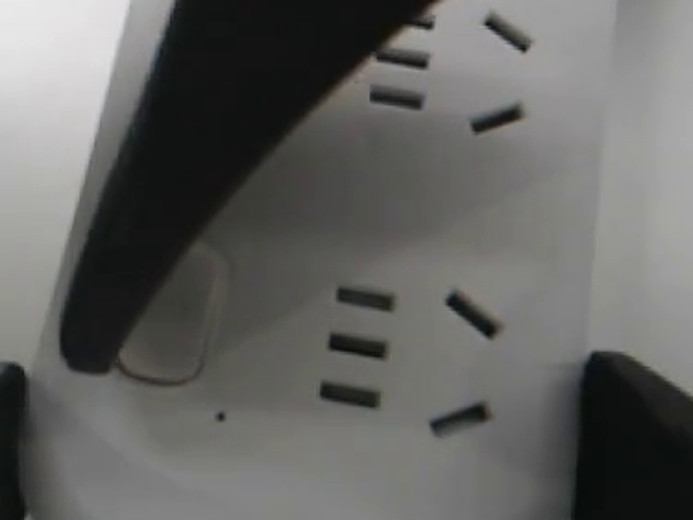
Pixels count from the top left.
Who's farther from the camera here, the surface at (379, 458) or the surface at (267, 136)?
The surface at (379, 458)
Say which is nearer to the lens: the surface at (355, 91) or the surface at (671, 95).
The surface at (355, 91)
Tell me if the surface at (335, 217) is beyond 0.06 meters from the camera.
Yes
How far from the surface at (355, 91) is the surface at (267, 136)?
~0.058 meters
Guess how far the surface at (148, 341) is from the lens.
~0.113 meters
From the camera, how far is the surface at (621, 280)?
~0.153 meters
In three-dimensional space, how far apart are the surface at (379, 458) and the surface at (148, 341)?
~0.032 meters
